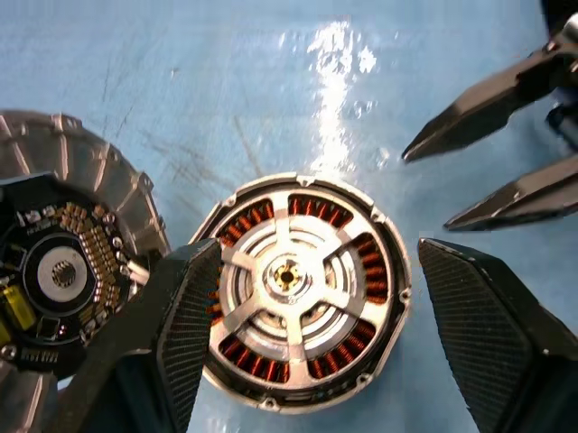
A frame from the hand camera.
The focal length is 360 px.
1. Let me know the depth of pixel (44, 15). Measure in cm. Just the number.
29.2
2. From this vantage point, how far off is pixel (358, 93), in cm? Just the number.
22.4
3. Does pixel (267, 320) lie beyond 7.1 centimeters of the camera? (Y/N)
Y
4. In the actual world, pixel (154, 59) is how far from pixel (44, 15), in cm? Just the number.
12.2
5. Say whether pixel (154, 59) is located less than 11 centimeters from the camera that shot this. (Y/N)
N
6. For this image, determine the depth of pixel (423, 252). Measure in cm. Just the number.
11.1
